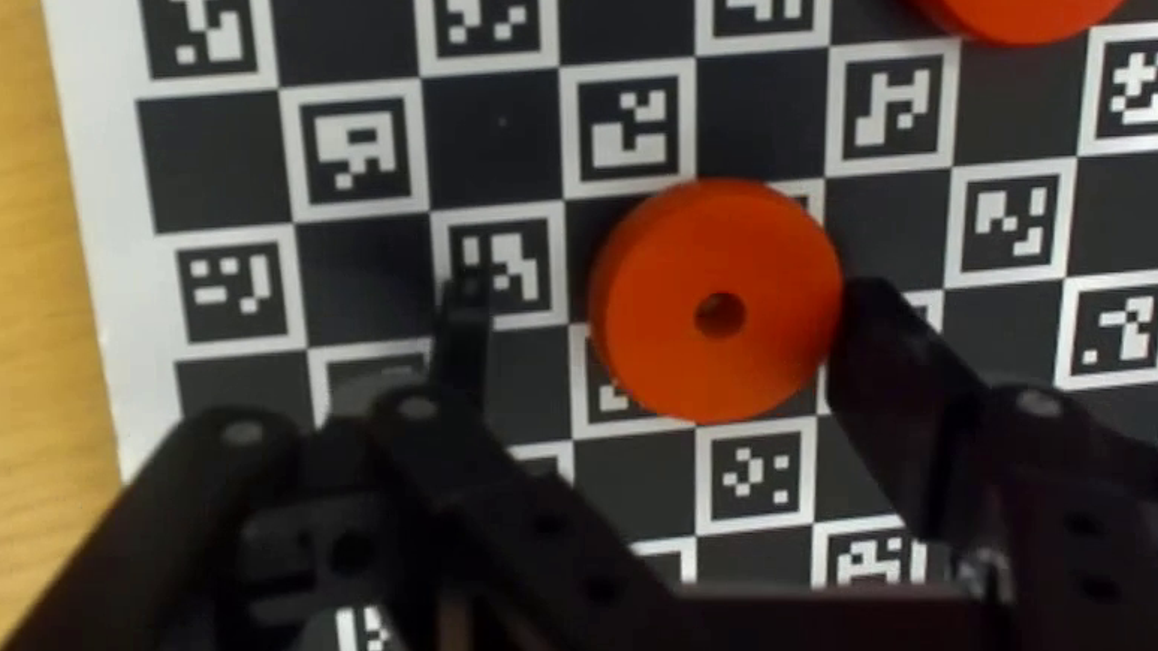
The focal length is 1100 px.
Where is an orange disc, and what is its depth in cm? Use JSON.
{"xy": [714, 277], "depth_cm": 15.7}
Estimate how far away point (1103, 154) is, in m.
0.169
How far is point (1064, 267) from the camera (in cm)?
17.3
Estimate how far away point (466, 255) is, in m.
0.164
